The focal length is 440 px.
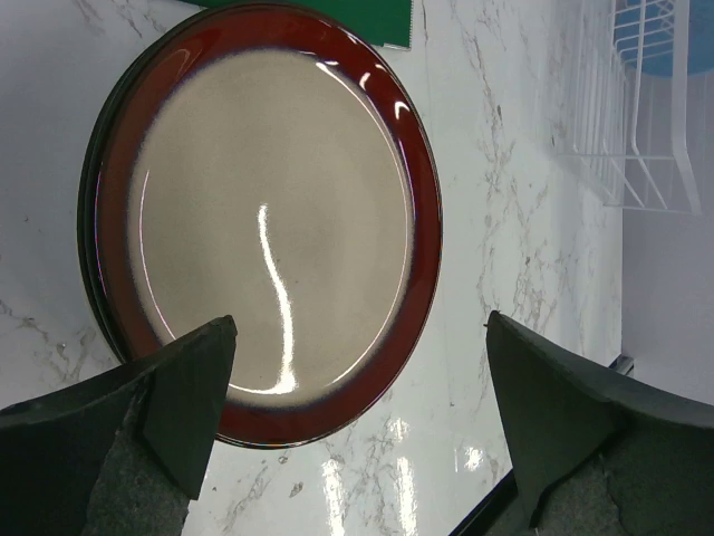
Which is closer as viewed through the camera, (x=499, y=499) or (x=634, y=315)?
(x=499, y=499)

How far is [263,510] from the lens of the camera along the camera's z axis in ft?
0.848

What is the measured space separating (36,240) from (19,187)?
2.1 centimetres

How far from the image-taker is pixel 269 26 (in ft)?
0.601

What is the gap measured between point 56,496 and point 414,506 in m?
0.352

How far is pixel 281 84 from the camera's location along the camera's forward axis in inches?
7.96

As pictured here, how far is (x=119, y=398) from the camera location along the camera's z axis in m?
0.081

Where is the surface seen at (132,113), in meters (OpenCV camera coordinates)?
(-0.079, -0.054, 0.148)

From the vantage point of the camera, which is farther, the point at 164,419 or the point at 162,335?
the point at 162,335

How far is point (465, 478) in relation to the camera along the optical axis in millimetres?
418

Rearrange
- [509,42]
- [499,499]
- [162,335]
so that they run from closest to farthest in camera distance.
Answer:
1. [162,335]
2. [509,42]
3. [499,499]

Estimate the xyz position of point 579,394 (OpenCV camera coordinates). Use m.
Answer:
(0.041, 0.024, 0.083)

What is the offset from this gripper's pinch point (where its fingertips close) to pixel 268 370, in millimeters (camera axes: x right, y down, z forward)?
(-44, 30, 63)

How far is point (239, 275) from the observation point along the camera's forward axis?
0.656 ft

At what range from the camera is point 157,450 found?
9.3cm

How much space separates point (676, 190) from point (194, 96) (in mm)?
805

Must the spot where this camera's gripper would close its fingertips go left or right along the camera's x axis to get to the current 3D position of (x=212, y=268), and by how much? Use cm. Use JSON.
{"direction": "left", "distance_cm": 6.4}

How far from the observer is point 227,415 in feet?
0.615

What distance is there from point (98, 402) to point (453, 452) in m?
0.378

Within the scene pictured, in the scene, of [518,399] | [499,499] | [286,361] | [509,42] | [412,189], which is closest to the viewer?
[518,399]

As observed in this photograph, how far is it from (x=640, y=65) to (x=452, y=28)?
0.405 metres

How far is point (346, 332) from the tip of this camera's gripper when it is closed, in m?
0.100

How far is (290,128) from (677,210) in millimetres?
758

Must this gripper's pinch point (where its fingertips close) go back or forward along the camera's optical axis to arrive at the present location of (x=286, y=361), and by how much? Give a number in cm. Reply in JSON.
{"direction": "forward", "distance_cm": 7.0}

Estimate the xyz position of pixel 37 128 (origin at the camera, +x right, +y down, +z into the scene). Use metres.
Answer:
(-0.130, -0.056, 0.172)

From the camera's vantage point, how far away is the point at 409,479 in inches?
14.03

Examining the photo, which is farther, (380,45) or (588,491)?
(380,45)
